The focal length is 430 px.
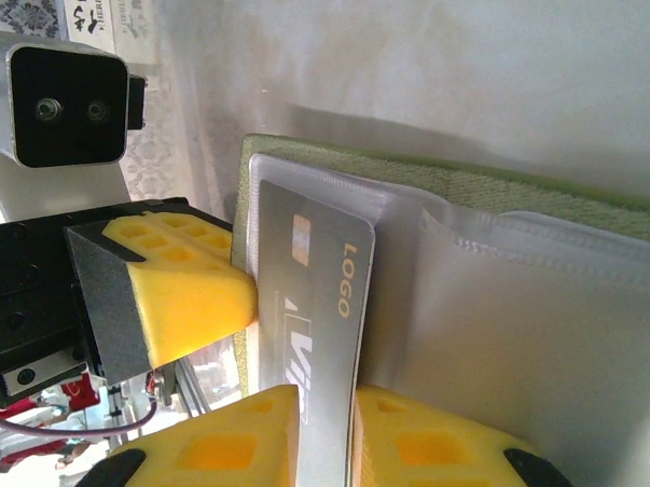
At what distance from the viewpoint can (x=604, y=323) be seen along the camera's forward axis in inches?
2.48

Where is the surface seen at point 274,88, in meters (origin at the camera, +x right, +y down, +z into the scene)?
(-0.017, -0.052, 0.142)

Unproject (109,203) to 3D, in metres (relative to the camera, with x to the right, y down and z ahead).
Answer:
(-0.097, -0.018, 0.190)

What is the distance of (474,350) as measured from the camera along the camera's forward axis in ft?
0.27

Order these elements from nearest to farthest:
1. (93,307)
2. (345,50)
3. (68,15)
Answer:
(345,50) < (93,307) < (68,15)

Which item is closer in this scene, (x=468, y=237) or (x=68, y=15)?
(x=468, y=237)

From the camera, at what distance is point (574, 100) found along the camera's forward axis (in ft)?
0.20

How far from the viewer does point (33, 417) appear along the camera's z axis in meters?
1.16

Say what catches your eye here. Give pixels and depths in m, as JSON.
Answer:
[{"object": "green wallet", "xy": [462, 188], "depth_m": 0.078}, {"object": "grey card", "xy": [313, 296], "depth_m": 0.109}]

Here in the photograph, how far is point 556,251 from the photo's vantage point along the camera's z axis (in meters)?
0.07

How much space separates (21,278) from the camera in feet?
0.48

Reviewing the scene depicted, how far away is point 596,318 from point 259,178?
0.09m

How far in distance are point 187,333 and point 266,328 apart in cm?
2.4

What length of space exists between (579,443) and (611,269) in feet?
0.10

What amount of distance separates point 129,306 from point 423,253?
3.54 inches

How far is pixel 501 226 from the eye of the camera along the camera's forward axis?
0.07 meters

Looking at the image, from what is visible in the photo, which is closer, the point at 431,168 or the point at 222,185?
the point at 431,168

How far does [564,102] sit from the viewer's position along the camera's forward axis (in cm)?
6.3
